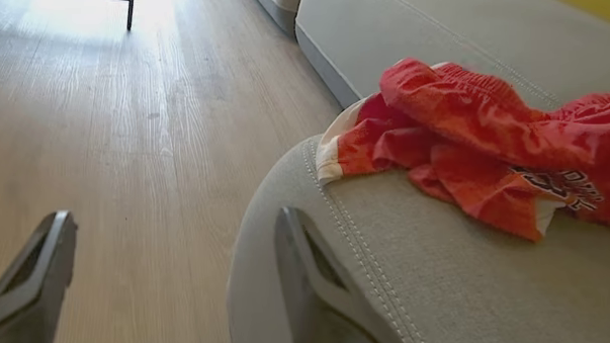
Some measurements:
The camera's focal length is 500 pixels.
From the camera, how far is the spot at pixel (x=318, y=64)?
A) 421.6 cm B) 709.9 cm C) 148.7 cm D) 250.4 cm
C) 148.7 cm
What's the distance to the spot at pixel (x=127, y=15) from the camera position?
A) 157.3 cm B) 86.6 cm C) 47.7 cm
A) 157.3 cm
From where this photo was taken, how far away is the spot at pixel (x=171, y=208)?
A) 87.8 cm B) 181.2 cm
A) 87.8 cm
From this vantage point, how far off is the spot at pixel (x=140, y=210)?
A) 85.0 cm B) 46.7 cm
A) 85.0 cm
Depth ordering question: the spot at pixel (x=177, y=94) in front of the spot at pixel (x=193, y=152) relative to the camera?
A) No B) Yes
A) No
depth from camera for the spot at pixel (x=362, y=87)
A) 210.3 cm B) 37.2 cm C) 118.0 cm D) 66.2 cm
C) 118.0 cm
